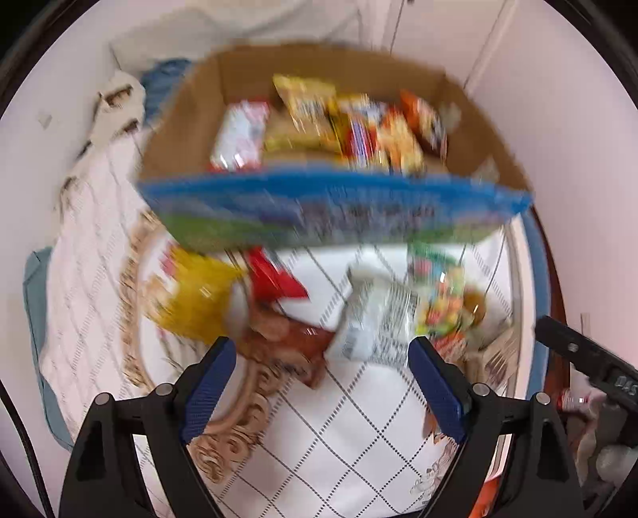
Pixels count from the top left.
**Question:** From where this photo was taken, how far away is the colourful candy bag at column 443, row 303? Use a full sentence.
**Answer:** Measured from the camera, the colourful candy bag at column 443, row 303 is 23.5 centimeters away.

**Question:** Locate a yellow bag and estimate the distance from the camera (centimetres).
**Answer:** column 195, row 299, 21.7 centimeters

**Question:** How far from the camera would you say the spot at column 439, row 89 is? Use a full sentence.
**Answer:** The camera is separated from the spot at column 439, row 89 by 26.5 centimeters.

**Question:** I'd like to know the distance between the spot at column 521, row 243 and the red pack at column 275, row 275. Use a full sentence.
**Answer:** A string stretched from the spot at column 521, row 243 to the red pack at column 275, row 275 would measure 32.4 centimeters.

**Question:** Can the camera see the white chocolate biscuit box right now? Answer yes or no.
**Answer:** no

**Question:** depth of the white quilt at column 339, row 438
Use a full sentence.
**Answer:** The white quilt at column 339, row 438 lies at roughly 20.5 centimeters from the camera.

